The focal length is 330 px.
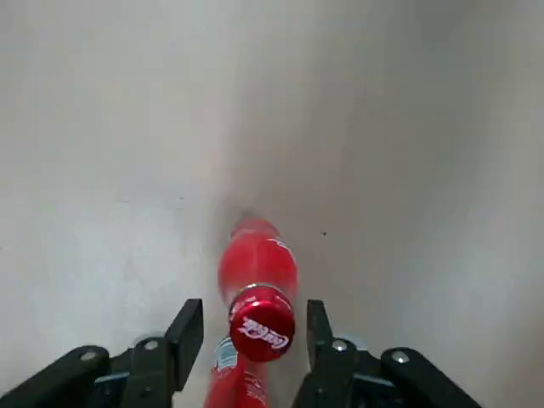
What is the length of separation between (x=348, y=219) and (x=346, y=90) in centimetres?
12.2

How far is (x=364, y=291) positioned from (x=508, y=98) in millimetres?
237

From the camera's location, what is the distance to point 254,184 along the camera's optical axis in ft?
1.016

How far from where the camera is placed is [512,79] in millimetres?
319

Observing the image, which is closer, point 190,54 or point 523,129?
point 190,54

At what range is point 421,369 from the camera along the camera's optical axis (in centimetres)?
9.4

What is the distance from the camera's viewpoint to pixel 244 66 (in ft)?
0.984

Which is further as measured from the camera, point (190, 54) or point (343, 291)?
point (343, 291)

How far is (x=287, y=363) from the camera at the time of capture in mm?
326

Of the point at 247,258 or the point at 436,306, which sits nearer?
the point at 247,258

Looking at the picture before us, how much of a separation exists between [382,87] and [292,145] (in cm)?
10.2

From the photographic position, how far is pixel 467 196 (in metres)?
0.326

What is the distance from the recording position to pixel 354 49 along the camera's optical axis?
1.003 ft

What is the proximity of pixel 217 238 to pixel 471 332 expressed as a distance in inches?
10.94

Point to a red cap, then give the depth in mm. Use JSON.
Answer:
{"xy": [263, 325], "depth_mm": 134}

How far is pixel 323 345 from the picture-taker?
10.9cm

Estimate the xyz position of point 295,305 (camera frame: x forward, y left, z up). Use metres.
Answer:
(0.321, -0.021, -0.094)

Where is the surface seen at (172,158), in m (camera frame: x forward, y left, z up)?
(0.302, 0.093, 0.046)
